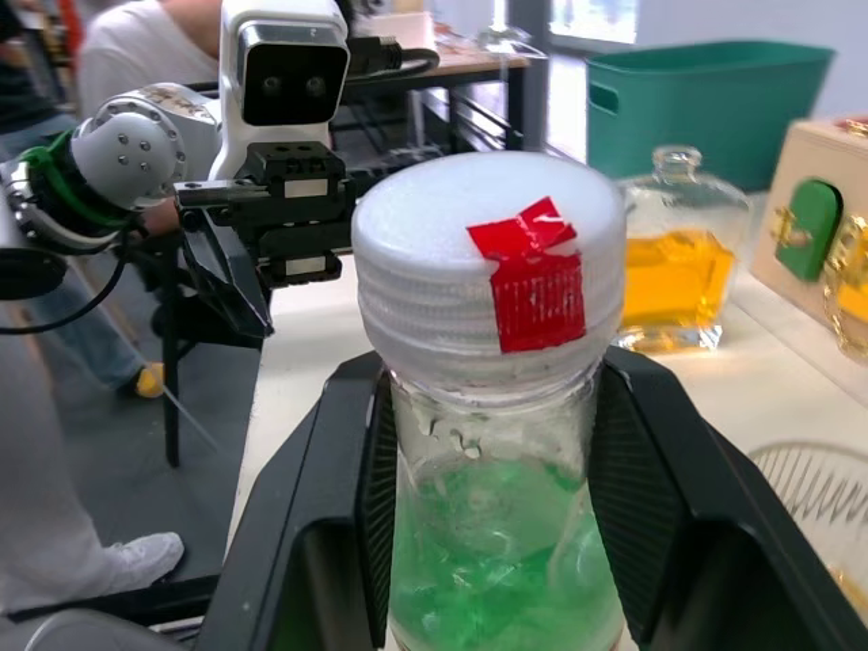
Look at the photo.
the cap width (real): 3.4cm
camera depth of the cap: 6.0cm
